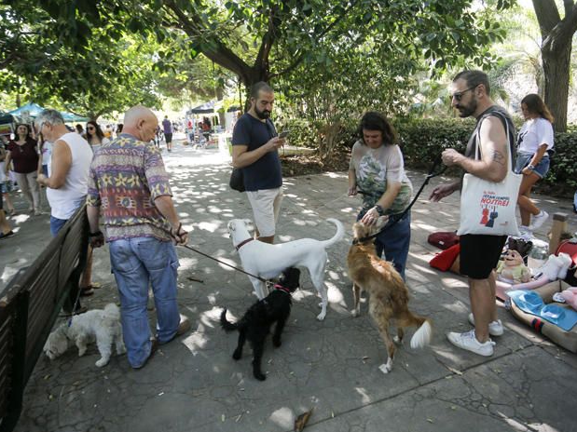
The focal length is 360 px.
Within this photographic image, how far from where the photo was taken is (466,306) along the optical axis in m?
3.63

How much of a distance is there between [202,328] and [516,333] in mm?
2800

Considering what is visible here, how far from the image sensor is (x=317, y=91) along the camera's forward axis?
10.3 meters

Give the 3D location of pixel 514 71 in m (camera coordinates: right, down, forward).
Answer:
(9.54, -6.15, 15.69)

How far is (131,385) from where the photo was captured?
2.66 meters

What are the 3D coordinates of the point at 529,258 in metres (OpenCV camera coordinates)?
(2.76, 0.49, 4.25)

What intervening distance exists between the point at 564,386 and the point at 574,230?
3.90m

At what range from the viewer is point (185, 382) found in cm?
270

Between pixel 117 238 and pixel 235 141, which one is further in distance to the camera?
pixel 235 141

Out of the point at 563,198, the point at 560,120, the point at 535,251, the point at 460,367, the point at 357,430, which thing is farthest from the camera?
the point at 560,120

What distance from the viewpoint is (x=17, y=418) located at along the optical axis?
1814 mm

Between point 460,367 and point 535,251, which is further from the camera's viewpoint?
point 535,251

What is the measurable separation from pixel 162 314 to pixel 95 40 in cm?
694

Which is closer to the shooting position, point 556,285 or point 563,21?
point 556,285

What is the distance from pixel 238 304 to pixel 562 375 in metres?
2.76

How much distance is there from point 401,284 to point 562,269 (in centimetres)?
200

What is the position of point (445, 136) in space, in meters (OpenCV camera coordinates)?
(4.24, -2.17, 9.98)

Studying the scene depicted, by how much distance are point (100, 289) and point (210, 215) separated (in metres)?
3.00

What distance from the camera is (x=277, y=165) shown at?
149 inches

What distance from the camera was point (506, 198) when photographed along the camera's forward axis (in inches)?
99.1

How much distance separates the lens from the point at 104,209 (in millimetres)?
2568

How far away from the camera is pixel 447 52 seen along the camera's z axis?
19.7ft

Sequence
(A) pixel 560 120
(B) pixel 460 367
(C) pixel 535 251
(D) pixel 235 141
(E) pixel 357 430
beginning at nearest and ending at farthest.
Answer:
(E) pixel 357 430, (B) pixel 460 367, (D) pixel 235 141, (C) pixel 535 251, (A) pixel 560 120
